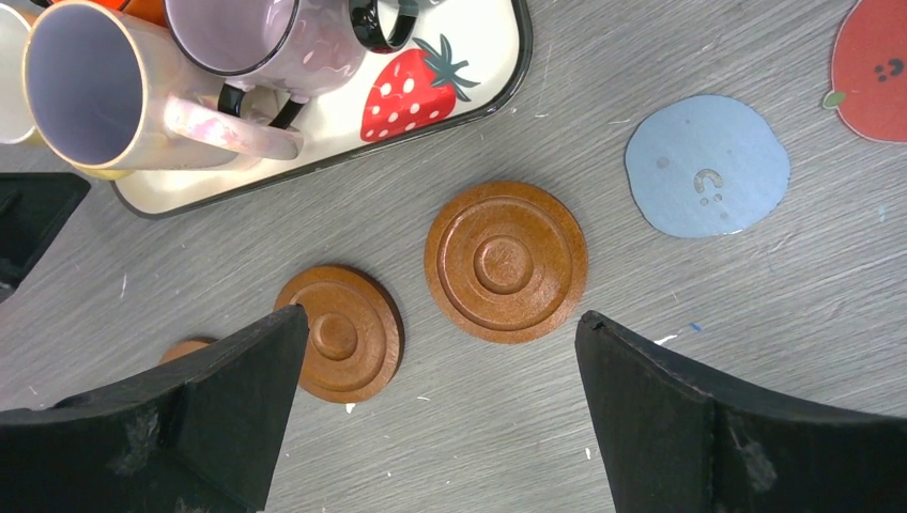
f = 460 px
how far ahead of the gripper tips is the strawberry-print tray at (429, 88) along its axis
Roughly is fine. 20 centimeters.
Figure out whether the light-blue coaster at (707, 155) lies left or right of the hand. Right.
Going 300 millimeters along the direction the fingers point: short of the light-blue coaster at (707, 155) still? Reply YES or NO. NO.
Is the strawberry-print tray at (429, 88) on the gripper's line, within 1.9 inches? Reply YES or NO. YES.
